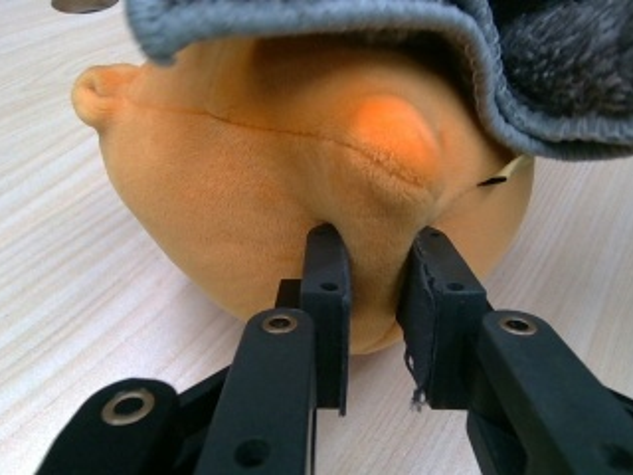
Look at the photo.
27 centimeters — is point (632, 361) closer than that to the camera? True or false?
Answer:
true
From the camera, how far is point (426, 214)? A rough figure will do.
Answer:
9 centimeters
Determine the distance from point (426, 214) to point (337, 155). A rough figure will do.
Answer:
2 centimeters
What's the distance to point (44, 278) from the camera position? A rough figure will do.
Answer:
18 centimeters
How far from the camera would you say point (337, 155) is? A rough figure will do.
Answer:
8 centimeters
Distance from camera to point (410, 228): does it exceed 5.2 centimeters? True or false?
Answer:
true
